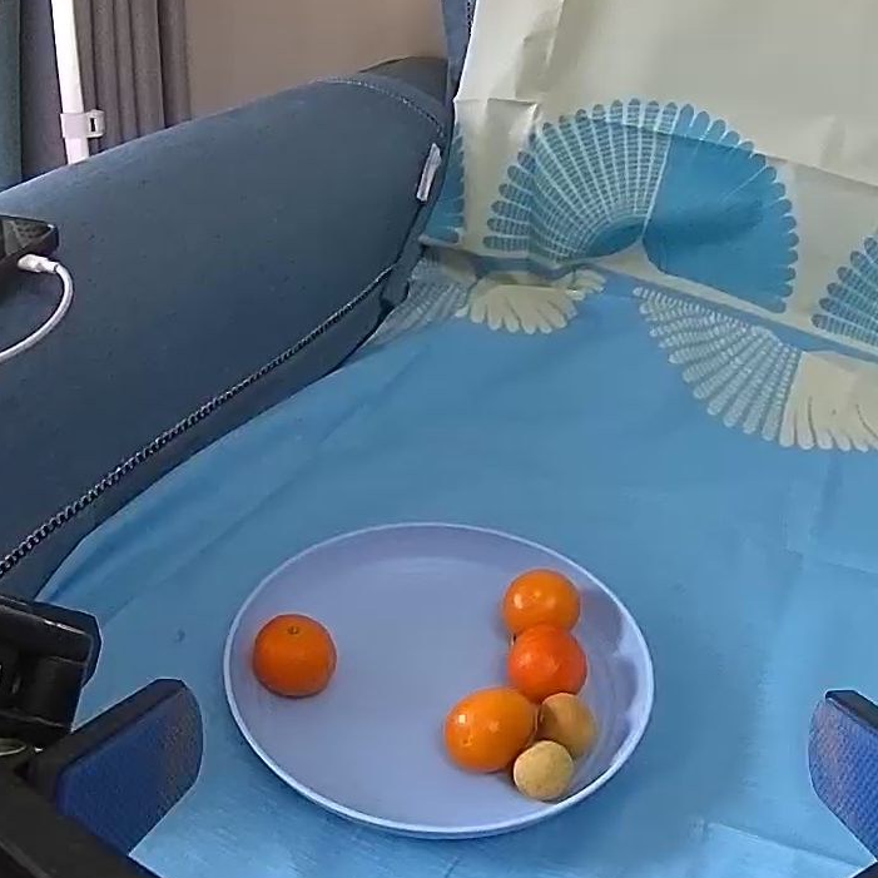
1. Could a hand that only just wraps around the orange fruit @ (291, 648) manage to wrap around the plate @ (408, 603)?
No.
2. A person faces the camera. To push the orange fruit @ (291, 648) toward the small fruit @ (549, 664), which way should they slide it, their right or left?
Left.
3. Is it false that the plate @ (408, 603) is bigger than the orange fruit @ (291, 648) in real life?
No.
